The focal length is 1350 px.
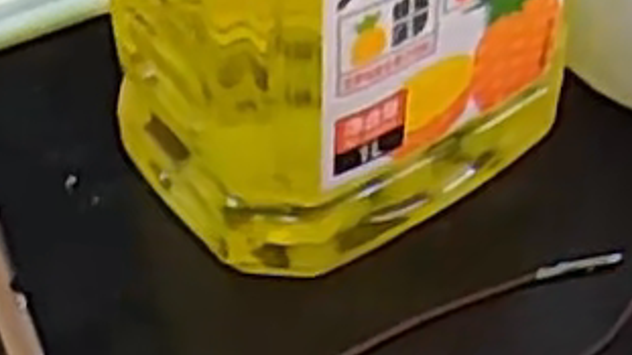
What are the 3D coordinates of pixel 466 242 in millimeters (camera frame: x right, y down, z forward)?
(34, 15, 302)

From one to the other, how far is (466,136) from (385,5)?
0.060 meters

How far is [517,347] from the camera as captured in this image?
0.283 meters

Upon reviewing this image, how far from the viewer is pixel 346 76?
244 mm

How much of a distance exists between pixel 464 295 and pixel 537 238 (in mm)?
23

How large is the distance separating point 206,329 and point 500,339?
63 millimetres

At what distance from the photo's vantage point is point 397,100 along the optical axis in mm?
260

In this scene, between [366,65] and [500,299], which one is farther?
[500,299]

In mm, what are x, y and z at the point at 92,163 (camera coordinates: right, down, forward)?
(-53, -3, 322)

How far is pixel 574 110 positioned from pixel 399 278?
0.065 m

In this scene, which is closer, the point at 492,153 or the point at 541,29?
the point at 541,29

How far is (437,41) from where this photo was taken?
0.839 feet

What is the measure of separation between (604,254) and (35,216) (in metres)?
0.129

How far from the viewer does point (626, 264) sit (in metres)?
0.297

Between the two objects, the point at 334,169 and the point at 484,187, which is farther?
the point at 484,187

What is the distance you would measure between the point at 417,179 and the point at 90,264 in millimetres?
75

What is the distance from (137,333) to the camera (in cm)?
28.8

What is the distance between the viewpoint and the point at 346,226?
29.3 centimetres

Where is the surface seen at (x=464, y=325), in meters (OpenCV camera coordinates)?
(0.032, 0.032, 0.288)

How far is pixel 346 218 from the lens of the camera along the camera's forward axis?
0.292 m

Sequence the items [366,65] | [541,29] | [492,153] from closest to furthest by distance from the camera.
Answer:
1. [366,65]
2. [541,29]
3. [492,153]

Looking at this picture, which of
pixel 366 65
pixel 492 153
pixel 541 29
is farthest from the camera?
pixel 492 153

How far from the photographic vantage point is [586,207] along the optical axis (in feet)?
1.009
